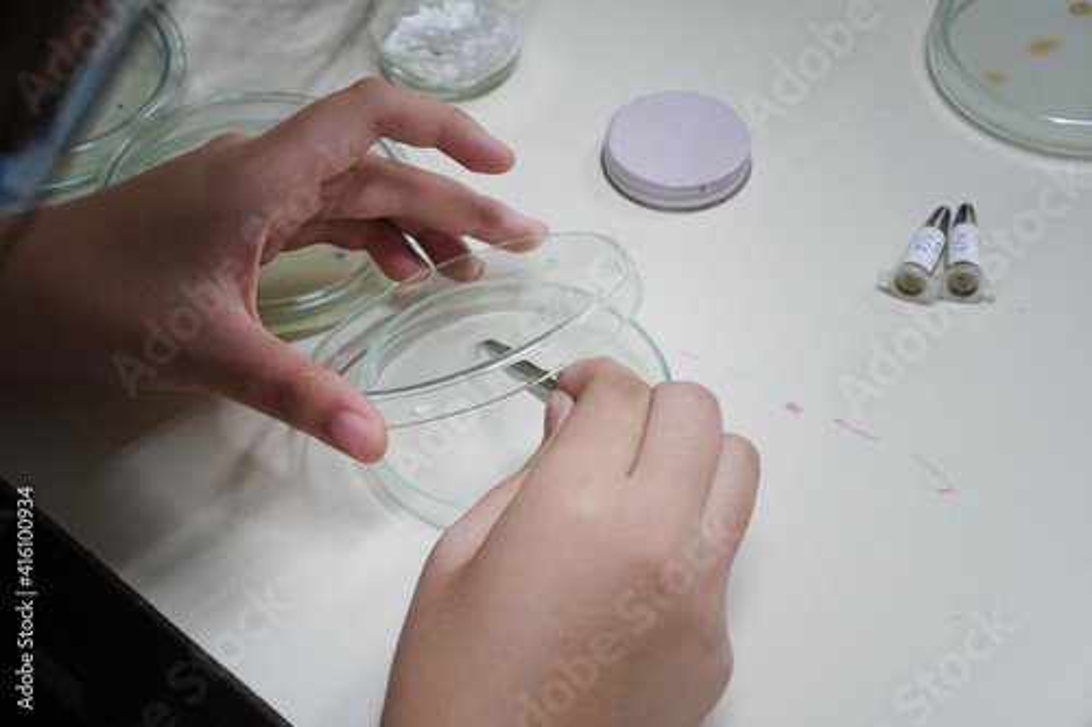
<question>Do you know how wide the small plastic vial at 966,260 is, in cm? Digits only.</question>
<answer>1.1</answer>
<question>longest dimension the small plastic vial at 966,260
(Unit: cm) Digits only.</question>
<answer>3.1</answer>
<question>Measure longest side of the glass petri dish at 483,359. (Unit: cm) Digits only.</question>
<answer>10.7</answer>
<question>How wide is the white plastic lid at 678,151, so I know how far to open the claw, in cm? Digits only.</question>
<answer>5.1</answer>
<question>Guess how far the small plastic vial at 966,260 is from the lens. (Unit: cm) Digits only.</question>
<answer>51.9</answer>
